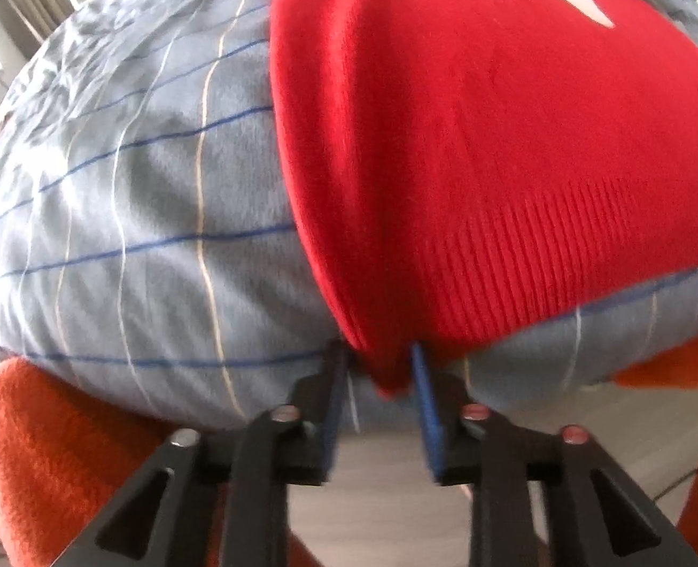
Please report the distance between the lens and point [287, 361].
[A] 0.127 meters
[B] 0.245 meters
[A]
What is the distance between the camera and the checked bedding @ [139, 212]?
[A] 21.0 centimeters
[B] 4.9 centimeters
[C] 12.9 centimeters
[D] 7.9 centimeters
[C]
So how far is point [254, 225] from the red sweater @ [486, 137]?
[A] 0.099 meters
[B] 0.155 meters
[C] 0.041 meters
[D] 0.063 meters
[A]
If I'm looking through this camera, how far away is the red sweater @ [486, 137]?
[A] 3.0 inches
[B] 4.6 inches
[B]
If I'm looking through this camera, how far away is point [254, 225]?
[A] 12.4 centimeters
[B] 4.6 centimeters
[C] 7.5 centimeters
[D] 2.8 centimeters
[A]
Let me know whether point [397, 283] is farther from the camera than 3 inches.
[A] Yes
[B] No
[A]
